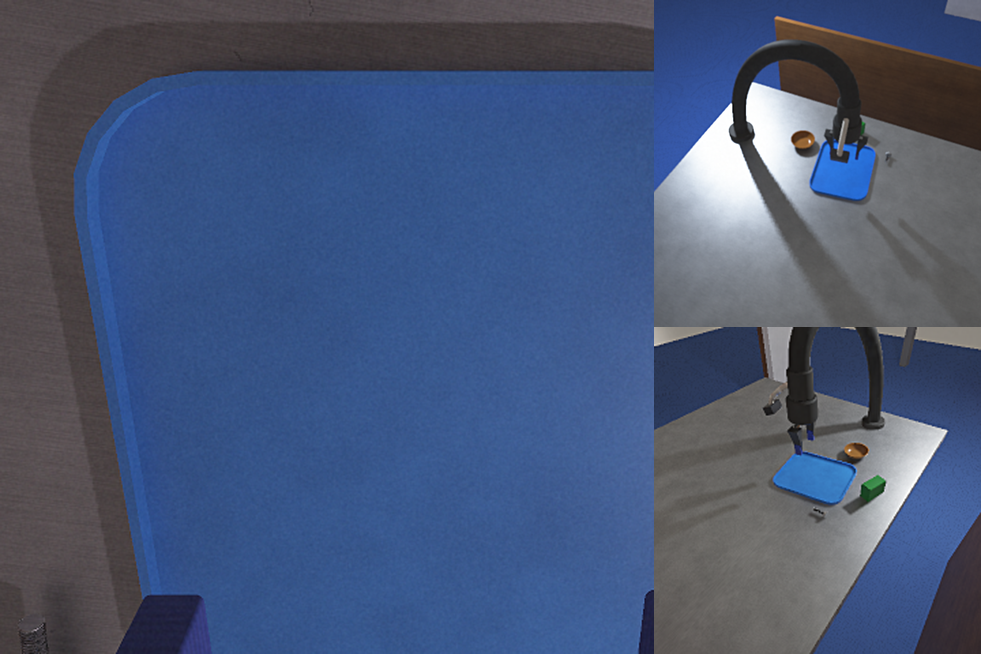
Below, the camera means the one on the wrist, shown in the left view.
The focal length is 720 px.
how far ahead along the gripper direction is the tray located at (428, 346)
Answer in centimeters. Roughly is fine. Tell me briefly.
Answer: To be level with the tray located at (428, 346), the gripper must still advance 10 cm.
